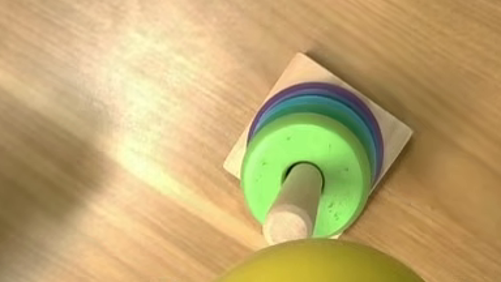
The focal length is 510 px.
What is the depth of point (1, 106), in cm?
32.9
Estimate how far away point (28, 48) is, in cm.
32.3
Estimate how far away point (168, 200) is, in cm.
33.0
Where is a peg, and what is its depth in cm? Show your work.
Location: (298, 201)
Edges: (276, 198), (316, 216)
Span in the image = √((316 − 276)² + (216 − 198)²) = 44 px
Physical span ≈ 1.3 cm
Depth = focal length × physical span ÷ span in the image = 510 × 1.3 ÷ 44 = 15.1 cm
